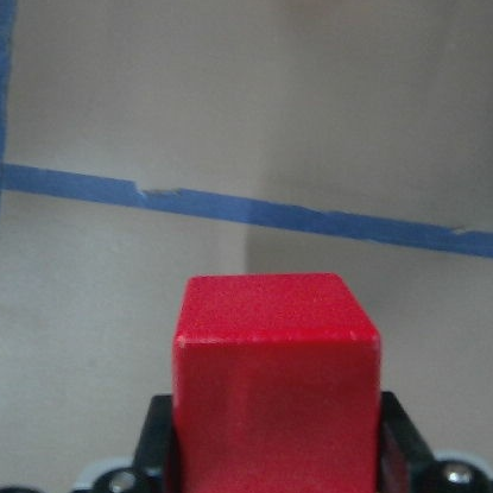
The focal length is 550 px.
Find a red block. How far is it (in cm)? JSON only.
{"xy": [277, 354], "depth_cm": 13.0}
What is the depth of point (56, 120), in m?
0.201
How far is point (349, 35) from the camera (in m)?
0.197
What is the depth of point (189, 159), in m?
0.205
